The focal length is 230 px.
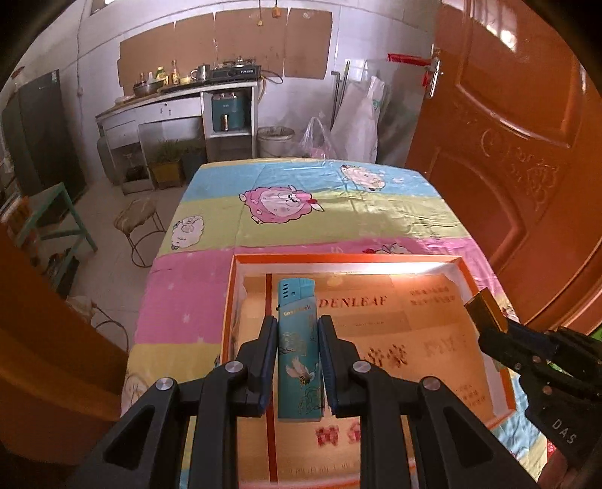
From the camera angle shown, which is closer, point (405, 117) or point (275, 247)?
point (275, 247)

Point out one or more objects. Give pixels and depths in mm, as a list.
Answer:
- striped cartoon-sheep cloth [301, 211]: 352 mm
- teal lighter [299, 346]: 112 mm
- box [339, 258]: 256 mm

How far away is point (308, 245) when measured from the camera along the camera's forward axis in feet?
0.995

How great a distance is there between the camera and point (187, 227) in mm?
314

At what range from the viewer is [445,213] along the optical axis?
0.397m

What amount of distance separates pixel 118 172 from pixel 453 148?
7.079 feet

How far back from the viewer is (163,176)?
1.442 metres

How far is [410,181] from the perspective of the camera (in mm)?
467

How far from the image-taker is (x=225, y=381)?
0.232ft

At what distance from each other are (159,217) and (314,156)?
1.046 m

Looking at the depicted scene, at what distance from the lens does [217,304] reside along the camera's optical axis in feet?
0.775

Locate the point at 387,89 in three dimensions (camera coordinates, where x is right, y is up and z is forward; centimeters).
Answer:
(60.6, 118.9, 116.3)

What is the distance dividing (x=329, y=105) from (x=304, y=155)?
0.870m

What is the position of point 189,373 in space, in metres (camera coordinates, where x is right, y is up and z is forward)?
(-0.104, -0.104, 0.183)

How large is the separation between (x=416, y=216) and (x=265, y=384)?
0.394 m

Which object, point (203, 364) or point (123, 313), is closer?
point (203, 364)

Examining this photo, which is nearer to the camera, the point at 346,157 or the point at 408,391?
the point at 408,391

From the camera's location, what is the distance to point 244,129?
136.1 centimetres
